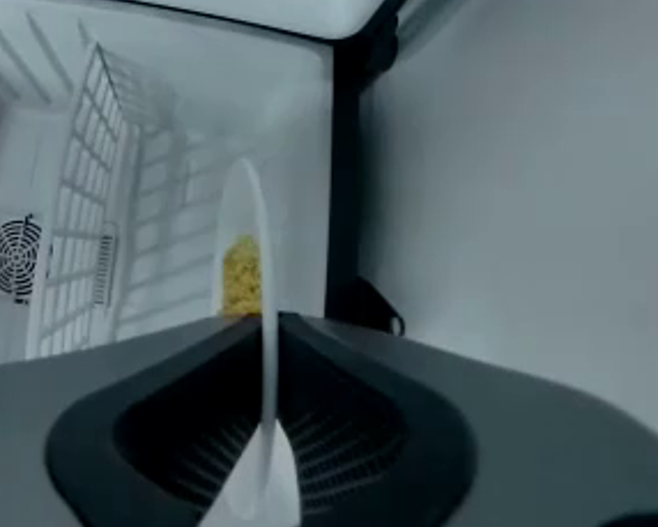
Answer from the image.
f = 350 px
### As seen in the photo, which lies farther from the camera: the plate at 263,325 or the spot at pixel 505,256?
the spot at pixel 505,256

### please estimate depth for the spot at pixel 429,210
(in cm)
20.7 cm

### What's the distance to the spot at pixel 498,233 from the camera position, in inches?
6.5 in

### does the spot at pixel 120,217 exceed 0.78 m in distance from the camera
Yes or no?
no

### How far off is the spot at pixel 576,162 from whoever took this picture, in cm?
12.5 cm

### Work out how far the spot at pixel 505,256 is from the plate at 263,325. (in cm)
11.6 cm

